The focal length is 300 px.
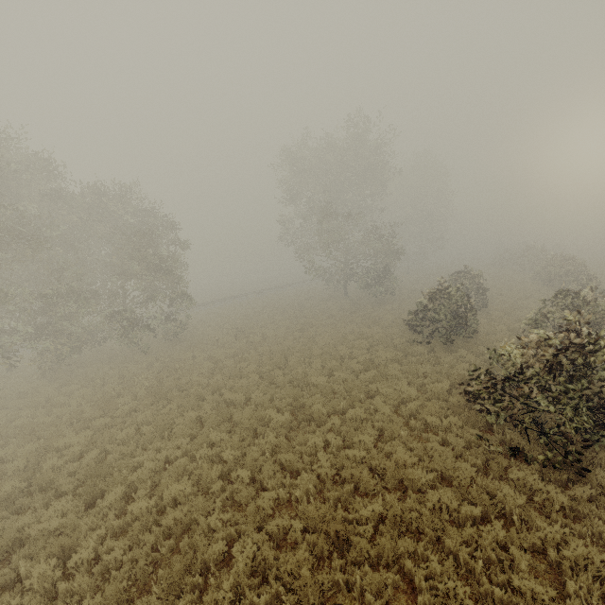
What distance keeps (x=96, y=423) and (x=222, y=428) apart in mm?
5312

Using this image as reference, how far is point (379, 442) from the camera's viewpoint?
9.18m

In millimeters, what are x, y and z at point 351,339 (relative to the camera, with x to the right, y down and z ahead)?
(3166, 2428, 19672)

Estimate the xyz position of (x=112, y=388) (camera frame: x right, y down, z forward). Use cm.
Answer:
(-932, 419, 1480)

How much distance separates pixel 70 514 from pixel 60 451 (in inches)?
177

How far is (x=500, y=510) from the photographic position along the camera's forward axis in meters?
6.80

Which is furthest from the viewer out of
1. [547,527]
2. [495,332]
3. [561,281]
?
[561,281]

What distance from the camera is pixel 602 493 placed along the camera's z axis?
692 centimetres

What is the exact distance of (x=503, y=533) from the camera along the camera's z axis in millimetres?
5875

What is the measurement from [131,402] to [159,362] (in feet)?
16.1

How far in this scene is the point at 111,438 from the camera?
11039 millimetres

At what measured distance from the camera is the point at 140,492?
8.27m

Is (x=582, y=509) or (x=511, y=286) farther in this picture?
(x=511, y=286)

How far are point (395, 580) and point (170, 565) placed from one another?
15.2 feet

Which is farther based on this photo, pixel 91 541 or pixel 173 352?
pixel 173 352

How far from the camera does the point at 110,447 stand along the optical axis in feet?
34.5

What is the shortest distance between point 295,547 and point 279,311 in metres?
25.2

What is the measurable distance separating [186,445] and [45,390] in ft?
37.1

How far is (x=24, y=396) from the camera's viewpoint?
16.2 metres

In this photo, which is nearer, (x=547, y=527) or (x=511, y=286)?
(x=547, y=527)

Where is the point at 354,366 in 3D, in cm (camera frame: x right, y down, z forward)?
(247, 306, 1450)

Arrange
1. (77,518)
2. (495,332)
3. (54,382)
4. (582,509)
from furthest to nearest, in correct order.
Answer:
(54,382)
(495,332)
(77,518)
(582,509)

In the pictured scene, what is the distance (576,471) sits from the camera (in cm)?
684
